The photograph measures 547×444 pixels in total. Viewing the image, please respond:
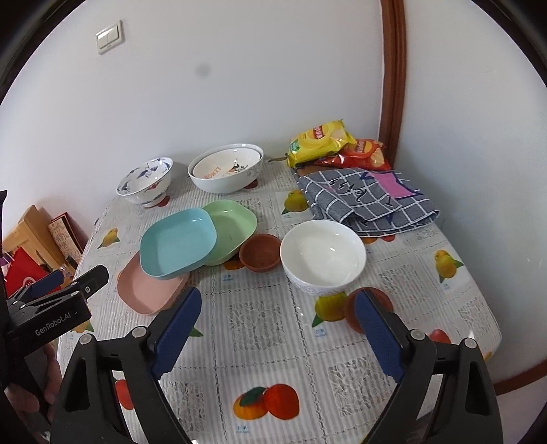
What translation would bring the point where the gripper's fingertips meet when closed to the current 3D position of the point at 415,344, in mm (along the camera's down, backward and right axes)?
(7, 68, 53)

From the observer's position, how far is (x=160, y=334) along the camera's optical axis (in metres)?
0.068

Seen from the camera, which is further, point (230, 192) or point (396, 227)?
point (230, 192)

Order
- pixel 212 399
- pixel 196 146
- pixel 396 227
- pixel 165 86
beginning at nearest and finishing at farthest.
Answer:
pixel 212 399 < pixel 396 227 < pixel 165 86 < pixel 196 146

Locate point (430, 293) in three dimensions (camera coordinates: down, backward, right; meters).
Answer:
(0.102, -0.276, 0.256)

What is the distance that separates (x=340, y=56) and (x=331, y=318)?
0.660m

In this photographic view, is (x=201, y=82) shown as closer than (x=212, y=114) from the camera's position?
Yes

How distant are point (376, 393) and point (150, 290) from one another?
394mm

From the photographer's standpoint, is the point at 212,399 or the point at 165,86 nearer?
the point at 212,399

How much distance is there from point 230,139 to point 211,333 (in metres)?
0.518

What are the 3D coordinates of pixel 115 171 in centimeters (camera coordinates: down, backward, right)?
(-20.5, -52.9, -54.3)

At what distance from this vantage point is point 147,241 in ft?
1.098

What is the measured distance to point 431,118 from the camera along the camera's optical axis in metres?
0.404

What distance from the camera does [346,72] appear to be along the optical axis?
0.470 meters

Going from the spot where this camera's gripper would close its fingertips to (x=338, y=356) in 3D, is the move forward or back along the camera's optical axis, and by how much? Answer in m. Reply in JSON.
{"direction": "forward", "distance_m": 0.108}

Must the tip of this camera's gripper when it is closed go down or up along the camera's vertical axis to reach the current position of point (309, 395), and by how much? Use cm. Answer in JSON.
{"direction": "down", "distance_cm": 16.8}

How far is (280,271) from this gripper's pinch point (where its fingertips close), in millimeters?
214

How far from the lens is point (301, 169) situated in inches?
21.04

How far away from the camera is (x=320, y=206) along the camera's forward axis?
0.381 metres

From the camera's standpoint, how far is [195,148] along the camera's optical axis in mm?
561

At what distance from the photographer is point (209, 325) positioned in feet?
0.922

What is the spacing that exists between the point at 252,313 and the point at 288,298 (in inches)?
2.27

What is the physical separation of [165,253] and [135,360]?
326mm

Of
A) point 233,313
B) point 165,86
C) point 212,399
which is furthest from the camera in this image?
point 165,86

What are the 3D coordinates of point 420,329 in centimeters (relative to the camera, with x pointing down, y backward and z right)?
(14.6, -23.9, 21.5)

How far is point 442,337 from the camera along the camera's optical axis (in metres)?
0.220

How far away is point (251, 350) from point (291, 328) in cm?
6.4
